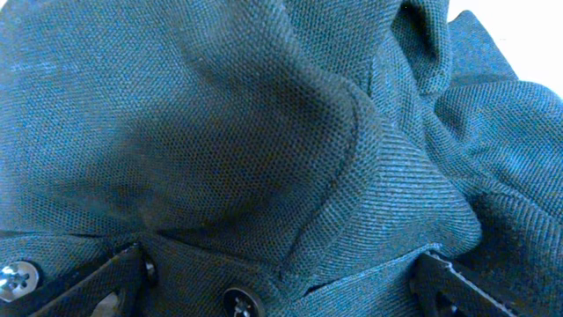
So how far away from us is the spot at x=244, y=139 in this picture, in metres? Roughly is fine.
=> The depth is 0.07 metres.
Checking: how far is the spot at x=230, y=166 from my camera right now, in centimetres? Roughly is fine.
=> I'd estimate 7 centimetres.
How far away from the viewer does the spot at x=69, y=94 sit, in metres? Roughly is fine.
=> Somewhere near 0.07 metres.
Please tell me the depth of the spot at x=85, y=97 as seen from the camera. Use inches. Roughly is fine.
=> 3 inches or so.
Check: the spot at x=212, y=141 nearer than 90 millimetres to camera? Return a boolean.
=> True
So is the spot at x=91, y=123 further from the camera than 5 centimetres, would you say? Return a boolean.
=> True
